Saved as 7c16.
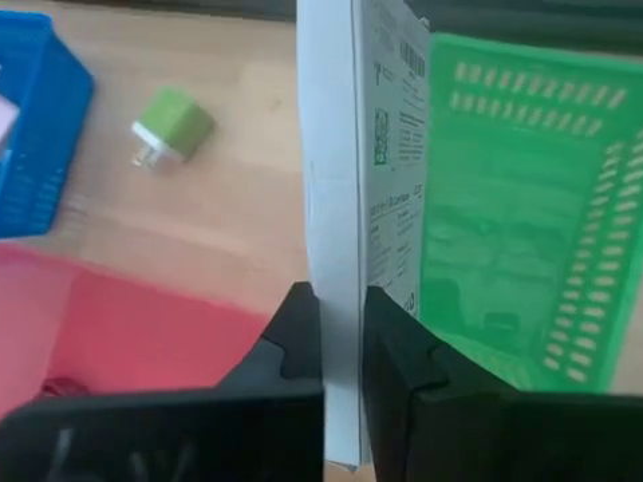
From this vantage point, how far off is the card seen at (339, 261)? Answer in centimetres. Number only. 8.9
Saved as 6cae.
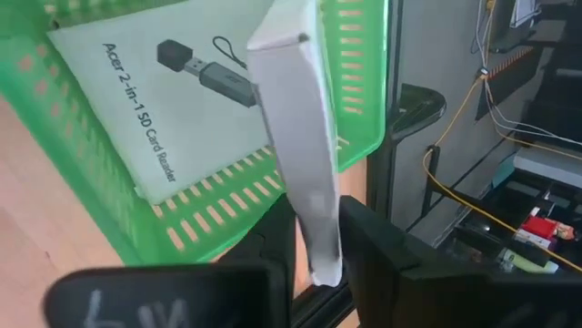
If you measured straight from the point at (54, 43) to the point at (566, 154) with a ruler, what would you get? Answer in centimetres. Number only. 503.3
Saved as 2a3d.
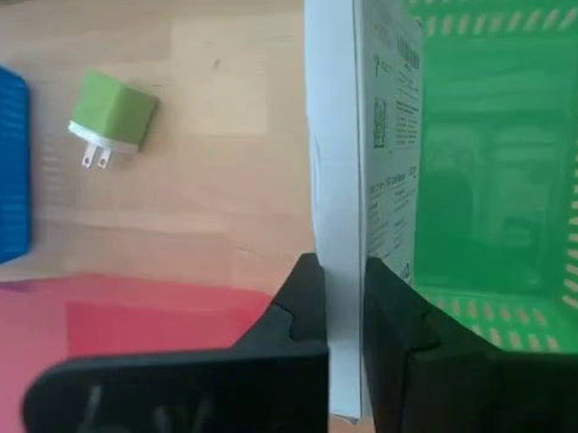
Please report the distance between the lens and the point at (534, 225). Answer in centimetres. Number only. 17.2
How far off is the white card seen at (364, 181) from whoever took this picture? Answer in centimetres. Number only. 8.6
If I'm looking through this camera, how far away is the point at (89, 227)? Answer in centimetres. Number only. 27.8
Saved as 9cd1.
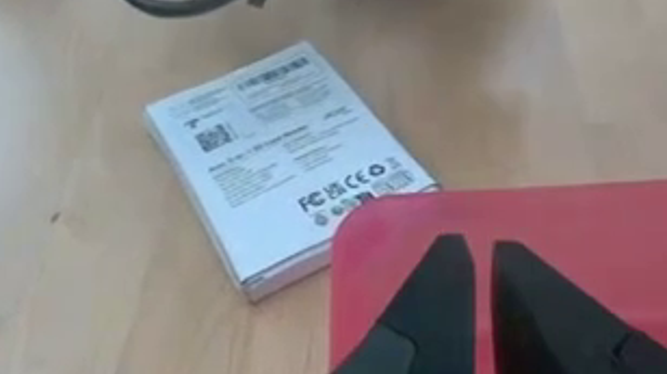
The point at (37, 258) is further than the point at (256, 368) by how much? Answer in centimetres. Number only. 4.5
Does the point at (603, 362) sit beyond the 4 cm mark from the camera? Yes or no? Yes
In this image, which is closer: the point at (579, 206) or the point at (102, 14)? point at (579, 206)
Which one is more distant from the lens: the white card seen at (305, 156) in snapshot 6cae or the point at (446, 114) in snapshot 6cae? point at (446, 114) in snapshot 6cae
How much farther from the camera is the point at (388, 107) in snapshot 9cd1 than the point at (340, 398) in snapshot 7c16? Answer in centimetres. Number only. 24.8
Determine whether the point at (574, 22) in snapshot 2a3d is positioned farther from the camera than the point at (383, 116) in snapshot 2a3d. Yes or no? Yes
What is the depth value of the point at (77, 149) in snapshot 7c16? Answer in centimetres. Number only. 32.1
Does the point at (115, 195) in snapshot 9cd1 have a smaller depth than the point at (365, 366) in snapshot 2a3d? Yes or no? No
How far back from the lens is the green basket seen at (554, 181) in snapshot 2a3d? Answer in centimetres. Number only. 16.8
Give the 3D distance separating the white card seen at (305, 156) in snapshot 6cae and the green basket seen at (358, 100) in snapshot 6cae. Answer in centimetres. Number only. 11.9
